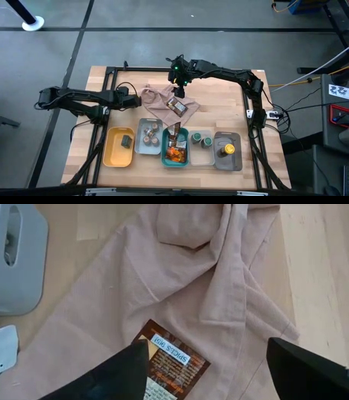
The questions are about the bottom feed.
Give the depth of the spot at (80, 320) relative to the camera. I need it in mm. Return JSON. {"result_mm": 270}
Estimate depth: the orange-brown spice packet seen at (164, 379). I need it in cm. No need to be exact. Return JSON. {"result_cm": 24}
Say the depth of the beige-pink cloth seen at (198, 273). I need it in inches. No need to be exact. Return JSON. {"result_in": 10}
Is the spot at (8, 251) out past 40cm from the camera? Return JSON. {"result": false}
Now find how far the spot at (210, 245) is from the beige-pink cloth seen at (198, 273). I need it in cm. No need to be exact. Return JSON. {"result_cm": 3}
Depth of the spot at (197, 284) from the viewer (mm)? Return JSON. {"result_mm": 259}
